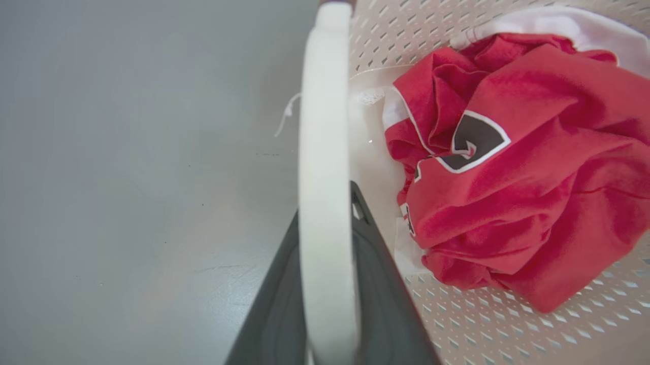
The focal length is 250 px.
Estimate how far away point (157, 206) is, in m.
0.195
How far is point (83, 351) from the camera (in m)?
0.199
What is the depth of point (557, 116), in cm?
11.7
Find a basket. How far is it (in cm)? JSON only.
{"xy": [486, 328], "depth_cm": 16.3}
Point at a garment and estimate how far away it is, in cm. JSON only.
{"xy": [524, 194], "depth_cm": 12.7}
